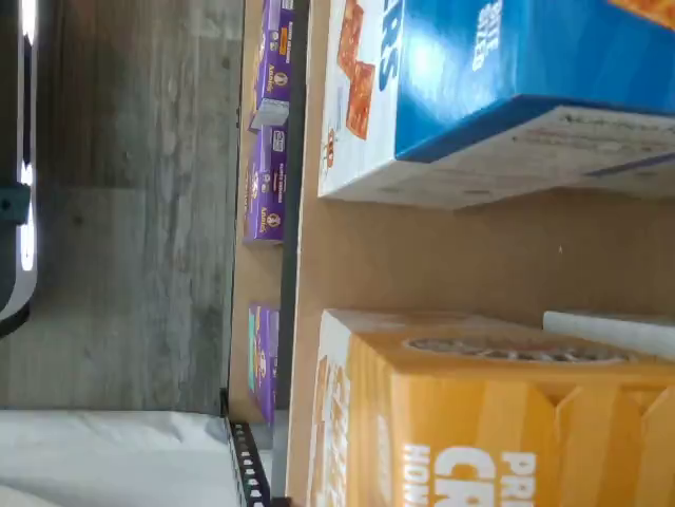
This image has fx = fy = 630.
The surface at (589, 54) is 8.4 inches above the shelf.
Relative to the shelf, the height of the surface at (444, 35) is 6.6 inches.
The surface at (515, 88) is 8.2 inches above the shelf.
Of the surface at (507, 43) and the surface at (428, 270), the surface at (507, 43) is higher.
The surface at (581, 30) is 8.4 inches above the shelf.
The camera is 12.6 inches above the shelf.
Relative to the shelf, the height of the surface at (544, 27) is 8.3 inches.
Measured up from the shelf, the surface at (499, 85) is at 8.0 inches.
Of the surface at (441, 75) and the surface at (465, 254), the surface at (441, 75) is higher.
